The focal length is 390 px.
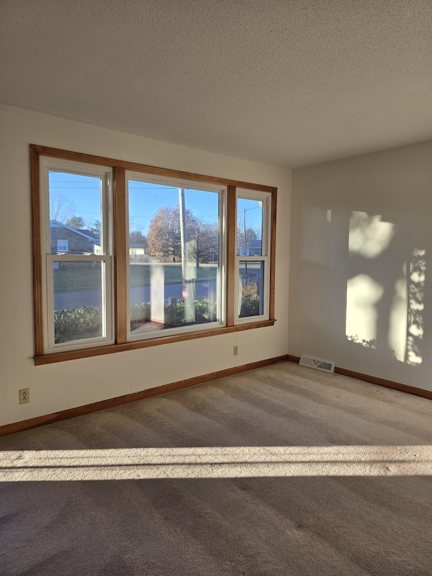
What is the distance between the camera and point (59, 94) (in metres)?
2.76

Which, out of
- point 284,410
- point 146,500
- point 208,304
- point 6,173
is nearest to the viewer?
point 146,500

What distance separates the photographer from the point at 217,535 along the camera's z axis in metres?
2.00

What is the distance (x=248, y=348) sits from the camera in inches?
190

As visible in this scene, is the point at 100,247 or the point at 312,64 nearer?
the point at 312,64

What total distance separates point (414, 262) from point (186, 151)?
2.59 metres

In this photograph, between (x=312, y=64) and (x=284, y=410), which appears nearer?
(x=312, y=64)

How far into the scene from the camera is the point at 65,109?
3.06 meters

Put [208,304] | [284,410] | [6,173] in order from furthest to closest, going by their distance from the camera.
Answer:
[208,304] → [284,410] → [6,173]

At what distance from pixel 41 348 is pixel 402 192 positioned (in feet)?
12.4

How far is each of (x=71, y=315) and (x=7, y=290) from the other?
1.95ft

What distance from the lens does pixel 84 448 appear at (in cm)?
288

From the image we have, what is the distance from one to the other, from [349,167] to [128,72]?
295cm

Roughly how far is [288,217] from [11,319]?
352 cm

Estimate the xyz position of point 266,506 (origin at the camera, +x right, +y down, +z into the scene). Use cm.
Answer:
(29, 125, 224)

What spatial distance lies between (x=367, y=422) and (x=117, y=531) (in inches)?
88.3

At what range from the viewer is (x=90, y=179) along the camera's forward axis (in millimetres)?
3535

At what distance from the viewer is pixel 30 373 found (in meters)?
3.18

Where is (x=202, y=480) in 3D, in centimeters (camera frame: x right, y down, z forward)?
(-8, 122, 249)

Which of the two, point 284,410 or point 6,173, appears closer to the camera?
point 6,173

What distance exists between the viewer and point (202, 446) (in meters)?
2.91

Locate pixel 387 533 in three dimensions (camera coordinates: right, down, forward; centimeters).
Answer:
(88, 127, 203)

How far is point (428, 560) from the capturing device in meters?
1.85
